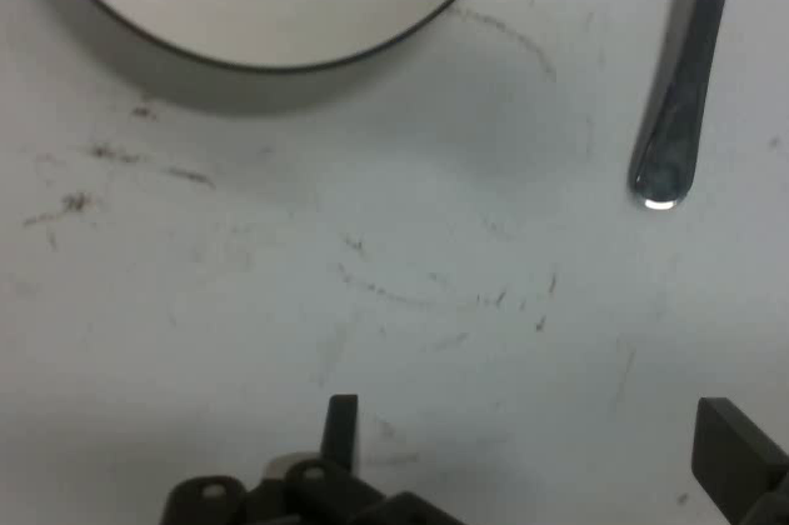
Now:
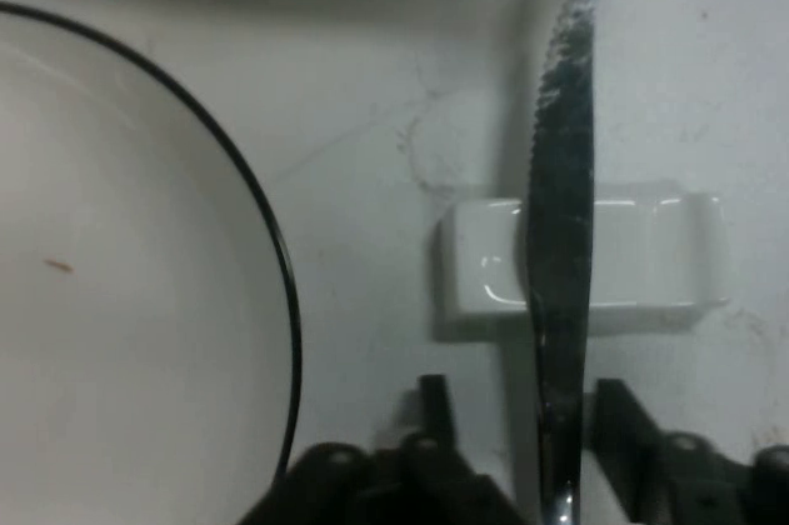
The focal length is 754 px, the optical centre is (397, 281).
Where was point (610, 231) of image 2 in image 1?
out of view
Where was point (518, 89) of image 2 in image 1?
out of view
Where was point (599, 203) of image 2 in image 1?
out of view
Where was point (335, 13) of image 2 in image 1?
out of view
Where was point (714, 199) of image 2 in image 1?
out of view
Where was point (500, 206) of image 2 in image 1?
out of view
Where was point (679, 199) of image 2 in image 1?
out of view
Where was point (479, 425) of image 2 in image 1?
out of view
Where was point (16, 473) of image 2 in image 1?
out of view
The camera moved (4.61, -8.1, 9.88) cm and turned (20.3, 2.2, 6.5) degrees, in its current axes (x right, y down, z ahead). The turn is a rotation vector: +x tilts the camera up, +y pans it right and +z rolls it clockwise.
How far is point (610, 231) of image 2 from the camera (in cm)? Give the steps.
In image 1: out of view, so can't triangulate
Depth by eye ~ 20.8 cm
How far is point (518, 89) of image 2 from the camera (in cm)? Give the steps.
In image 1: out of view, so can't triangulate
Depth by eye ~ 23.1 cm
